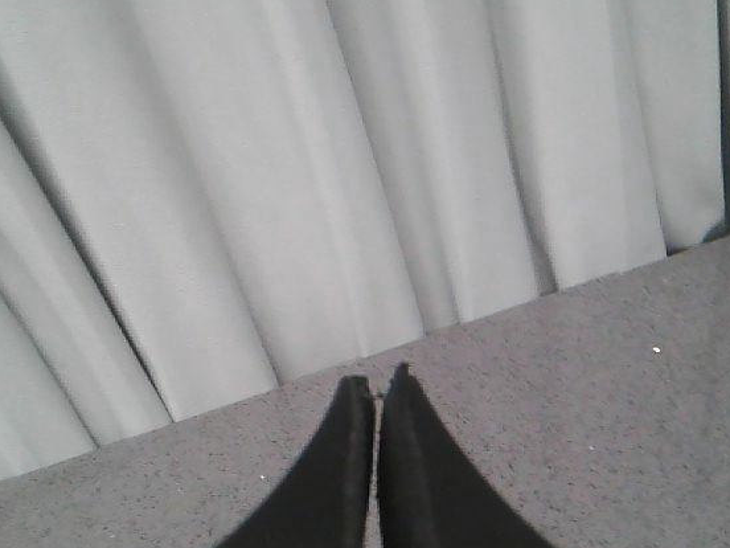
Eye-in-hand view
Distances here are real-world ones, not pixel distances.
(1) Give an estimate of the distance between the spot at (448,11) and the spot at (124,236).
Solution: Approx. 12.8 inches
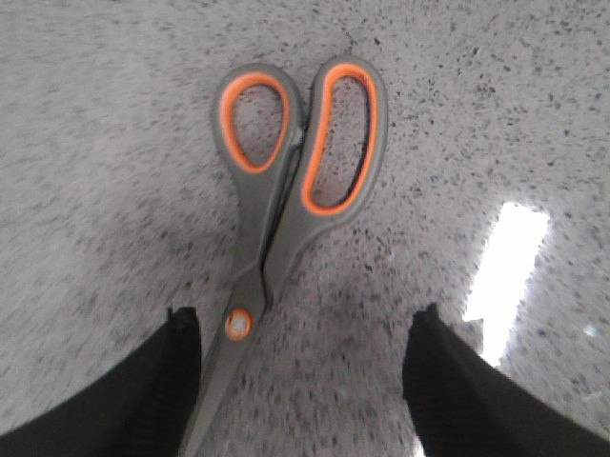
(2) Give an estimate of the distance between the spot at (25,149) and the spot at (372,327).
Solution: Approx. 7.1 inches
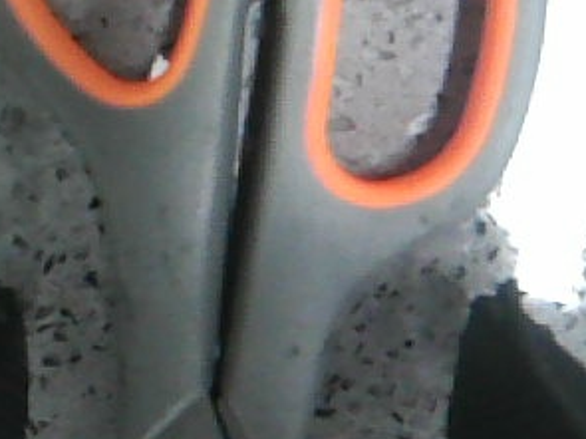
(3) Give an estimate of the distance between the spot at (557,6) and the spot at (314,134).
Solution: Approx. 1.5 inches
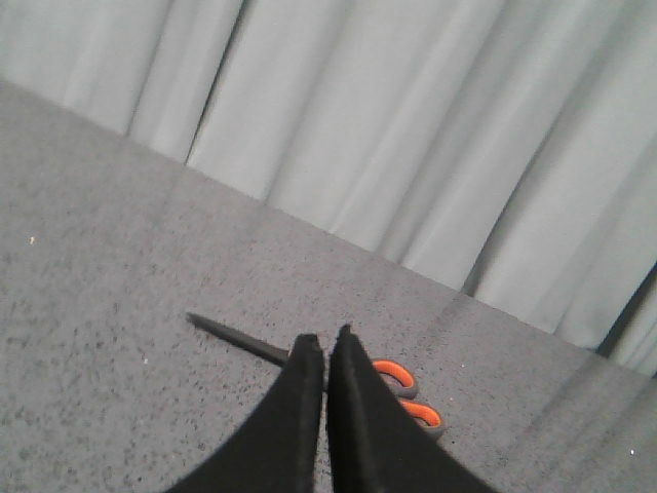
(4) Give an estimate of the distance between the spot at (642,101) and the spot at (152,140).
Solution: Approx. 22.5 inches
